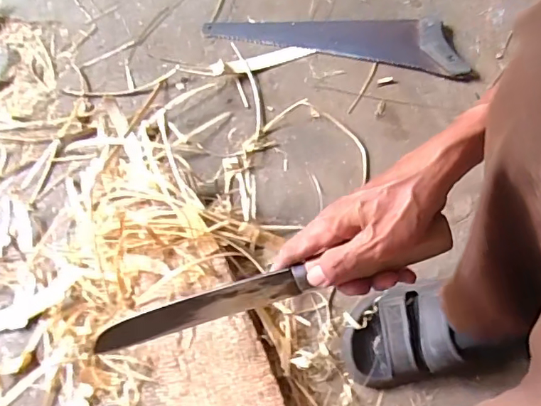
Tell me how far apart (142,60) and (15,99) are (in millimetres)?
210

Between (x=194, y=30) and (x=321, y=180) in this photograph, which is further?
(x=194, y=30)

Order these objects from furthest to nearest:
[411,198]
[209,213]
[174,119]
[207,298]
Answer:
[174,119], [209,213], [207,298], [411,198]

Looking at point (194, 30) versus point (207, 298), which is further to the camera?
point (194, 30)

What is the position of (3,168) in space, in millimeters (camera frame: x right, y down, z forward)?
(-389, -53, 819)

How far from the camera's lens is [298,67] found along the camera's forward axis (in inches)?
31.29

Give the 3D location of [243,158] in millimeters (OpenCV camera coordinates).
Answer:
(-35, -66, 740)

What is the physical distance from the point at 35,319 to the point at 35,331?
1.5 cm

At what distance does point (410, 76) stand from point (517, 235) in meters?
0.51

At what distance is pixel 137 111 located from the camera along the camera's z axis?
0.81 meters

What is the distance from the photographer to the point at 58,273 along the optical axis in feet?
2.32

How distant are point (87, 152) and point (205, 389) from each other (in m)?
0.41

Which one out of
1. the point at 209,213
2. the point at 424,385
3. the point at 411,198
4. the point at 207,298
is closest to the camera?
the point at 411,198

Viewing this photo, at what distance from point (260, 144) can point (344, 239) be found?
1.310 ft

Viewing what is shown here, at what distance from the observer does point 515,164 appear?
0.21 meters

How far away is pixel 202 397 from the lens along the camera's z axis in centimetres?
58.4

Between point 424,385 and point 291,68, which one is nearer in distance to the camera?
point 424,385

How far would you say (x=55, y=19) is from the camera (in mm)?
925

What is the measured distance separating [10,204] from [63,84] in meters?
0.21

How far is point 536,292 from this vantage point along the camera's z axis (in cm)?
35.4

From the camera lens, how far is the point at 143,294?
2.116 feet

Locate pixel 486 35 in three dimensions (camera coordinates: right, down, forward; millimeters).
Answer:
(346, -268, 745)

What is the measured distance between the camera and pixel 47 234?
2.410 feet
